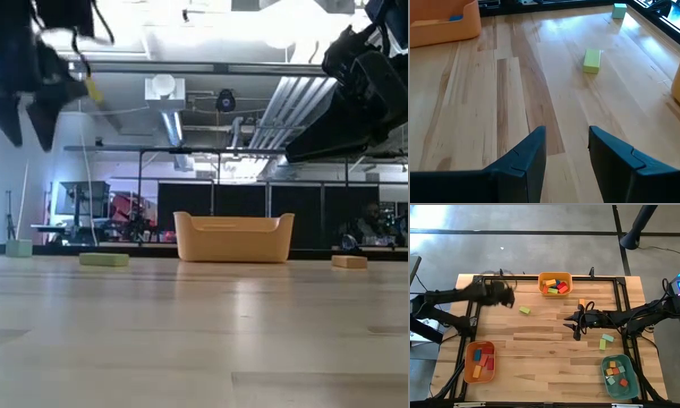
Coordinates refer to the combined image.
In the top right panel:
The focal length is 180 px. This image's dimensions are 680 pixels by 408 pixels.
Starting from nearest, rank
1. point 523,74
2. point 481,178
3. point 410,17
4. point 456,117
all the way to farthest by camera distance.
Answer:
point 481,178 → point 456,117 → point 523,74 → point 410,17

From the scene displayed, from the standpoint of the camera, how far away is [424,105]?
0.984 feet

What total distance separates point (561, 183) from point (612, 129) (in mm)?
106

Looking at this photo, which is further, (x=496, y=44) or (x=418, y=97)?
(x=496, y=44)

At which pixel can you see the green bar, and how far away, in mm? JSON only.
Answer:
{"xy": [592, 59], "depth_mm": 348}

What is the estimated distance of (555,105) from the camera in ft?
0.952

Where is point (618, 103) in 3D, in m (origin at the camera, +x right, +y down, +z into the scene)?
(0.119, 0.003, 0.288)

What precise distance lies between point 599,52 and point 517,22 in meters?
0.251

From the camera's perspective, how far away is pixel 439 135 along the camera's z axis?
260mm

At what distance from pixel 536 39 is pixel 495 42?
0.316 ft

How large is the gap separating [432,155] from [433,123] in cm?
5.6

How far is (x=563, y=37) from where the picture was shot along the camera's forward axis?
43.3cm

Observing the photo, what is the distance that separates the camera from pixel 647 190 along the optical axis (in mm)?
50

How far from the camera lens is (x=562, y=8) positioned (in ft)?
1.780

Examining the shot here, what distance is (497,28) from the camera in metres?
0.472

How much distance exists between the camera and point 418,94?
0.317 m

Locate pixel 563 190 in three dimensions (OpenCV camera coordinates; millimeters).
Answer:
(21, 100, 204)

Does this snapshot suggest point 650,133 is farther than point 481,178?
Yes
